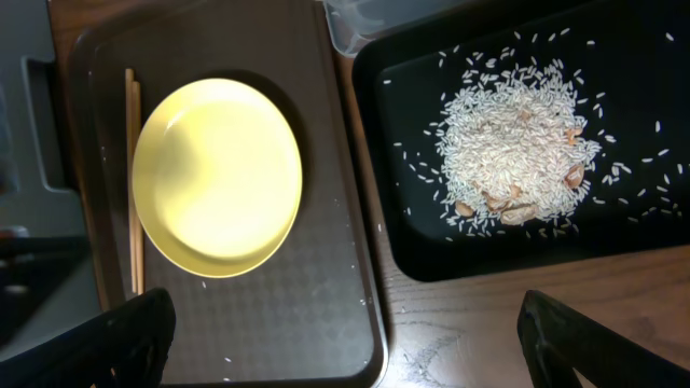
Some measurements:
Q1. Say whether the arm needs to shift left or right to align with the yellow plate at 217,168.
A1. left

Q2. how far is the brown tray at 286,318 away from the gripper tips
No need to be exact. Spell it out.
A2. twenty-six centimetres

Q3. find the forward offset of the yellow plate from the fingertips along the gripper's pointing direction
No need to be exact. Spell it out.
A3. twenty-five centimetres

